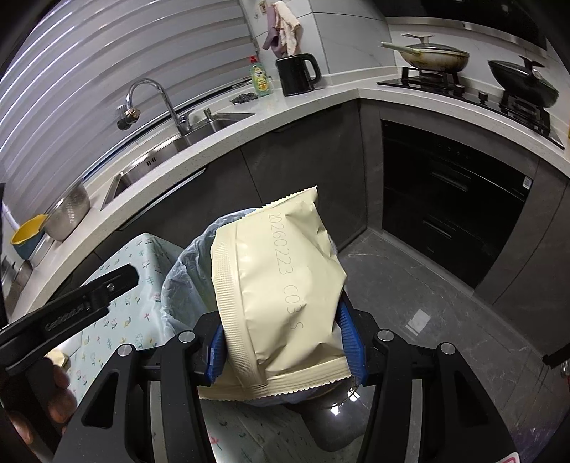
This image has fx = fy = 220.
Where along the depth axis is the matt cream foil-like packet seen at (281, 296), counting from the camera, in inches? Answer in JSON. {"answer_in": 3.5}
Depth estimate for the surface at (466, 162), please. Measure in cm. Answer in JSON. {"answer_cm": 48.8}
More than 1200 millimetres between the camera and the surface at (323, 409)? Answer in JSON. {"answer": false}
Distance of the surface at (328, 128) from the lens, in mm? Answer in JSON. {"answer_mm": 689}
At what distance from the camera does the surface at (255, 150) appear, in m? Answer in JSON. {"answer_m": 0.584}
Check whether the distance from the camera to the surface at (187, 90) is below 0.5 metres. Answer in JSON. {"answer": false}
